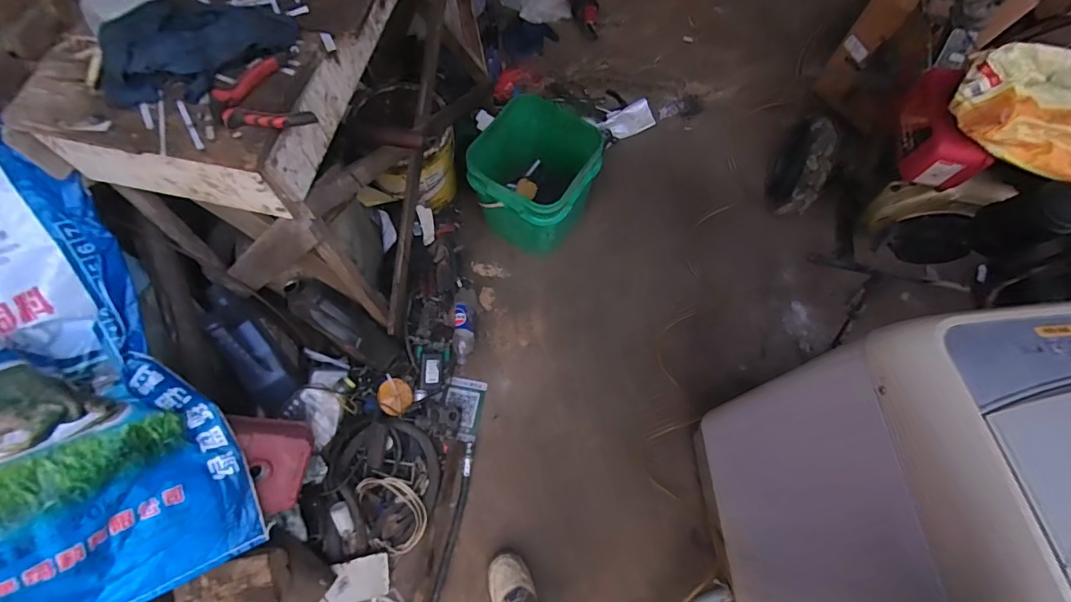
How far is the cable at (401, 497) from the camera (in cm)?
118.8
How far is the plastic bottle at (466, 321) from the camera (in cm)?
137.6
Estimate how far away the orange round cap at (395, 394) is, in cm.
127.2
